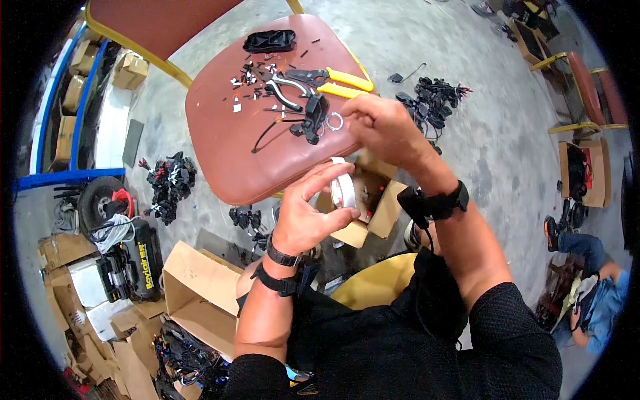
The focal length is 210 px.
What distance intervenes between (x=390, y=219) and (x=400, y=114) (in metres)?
0.465

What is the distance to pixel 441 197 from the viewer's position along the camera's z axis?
24.7 cm

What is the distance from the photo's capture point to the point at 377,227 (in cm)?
67.2

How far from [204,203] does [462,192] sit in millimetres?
999

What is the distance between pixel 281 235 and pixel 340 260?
600mm

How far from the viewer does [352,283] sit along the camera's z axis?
1.895 feet

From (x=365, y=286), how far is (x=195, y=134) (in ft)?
1.950

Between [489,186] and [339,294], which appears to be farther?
[489,186]

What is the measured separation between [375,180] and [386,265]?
325 millimetres

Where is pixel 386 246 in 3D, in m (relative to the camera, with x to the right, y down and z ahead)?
(0.249, 0.176, 0.795)

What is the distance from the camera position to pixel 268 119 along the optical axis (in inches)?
13.43

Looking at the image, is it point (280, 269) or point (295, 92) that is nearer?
point (280, 269)

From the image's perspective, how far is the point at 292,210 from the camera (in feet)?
0.825

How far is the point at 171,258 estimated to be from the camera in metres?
0.644

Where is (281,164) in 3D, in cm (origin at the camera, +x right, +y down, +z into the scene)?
(-7.6, -6.8, 35.0)

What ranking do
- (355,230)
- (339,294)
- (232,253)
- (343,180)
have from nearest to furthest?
(343,180) → (339,294) → (355,230) → (232,253)

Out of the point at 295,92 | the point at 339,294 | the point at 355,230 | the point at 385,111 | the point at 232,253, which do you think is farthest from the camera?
the point at 232,253

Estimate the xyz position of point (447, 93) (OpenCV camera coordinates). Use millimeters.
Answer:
(515, -463, 655)

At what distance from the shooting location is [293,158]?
346mm

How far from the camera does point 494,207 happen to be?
2.235 feet

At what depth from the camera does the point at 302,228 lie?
25.1 centimetres

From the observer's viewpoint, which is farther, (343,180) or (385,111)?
(343,180)

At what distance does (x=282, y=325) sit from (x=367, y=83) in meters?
0.427
